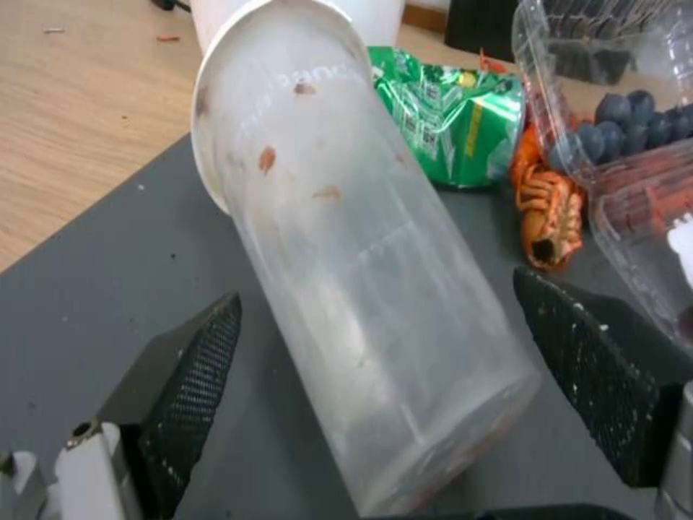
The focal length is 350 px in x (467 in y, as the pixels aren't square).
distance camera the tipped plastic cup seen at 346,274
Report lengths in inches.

3.7 inches

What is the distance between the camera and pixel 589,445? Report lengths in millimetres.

136 millimetres

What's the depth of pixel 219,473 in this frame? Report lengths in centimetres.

11.6 centimetres

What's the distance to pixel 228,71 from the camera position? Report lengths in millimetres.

138 millimetres

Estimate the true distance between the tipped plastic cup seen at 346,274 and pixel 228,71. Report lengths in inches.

3.4 inches

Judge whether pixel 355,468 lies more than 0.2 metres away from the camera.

no

